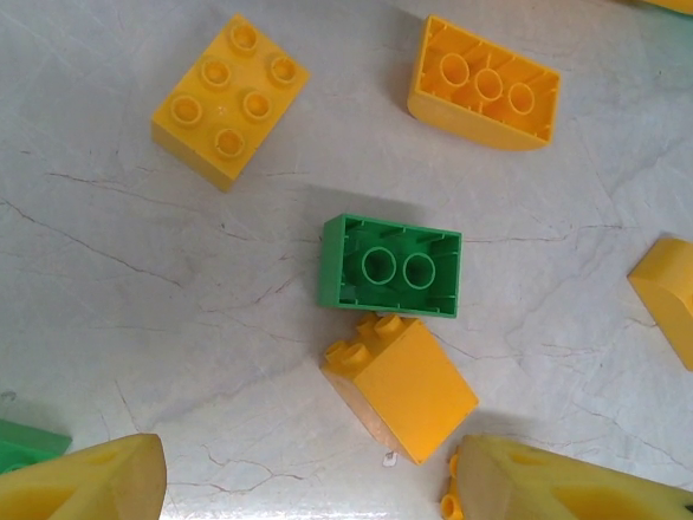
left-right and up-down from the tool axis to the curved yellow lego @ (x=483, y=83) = 6.9 centimetres right and 6.4 centimetres up
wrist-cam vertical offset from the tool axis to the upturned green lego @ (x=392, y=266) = 0.7 centimetres up
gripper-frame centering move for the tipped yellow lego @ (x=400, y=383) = 2.9 centimetres right and 2.3 centimetres down
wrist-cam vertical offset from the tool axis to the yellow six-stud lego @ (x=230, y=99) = 6.1 centimetres up
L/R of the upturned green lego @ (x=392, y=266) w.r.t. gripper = right
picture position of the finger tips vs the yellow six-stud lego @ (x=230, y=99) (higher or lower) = lower
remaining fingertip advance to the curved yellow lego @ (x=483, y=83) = 13.2 centimetres
